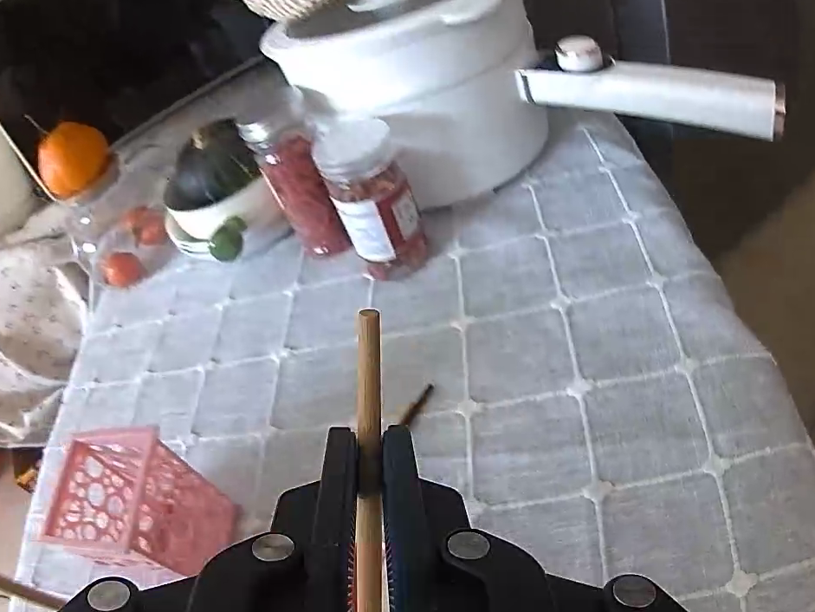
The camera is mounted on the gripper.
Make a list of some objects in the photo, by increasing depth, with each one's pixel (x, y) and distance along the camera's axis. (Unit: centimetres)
1. pink plastic basket: [120, 495]; 31.5 cm
2. glass jar: [373, 199]; 37.3 cm
3. glass jar: [276, 127]; 38.8 cm
4. orange fruit: [72, 156]; 46.1 cm
5. white bowl: [255, 204]; 46.8 cm
6. dark green squash: [215, 165]; 48.2 cm
7. glass jar: [108, 221]; 53.6 cm

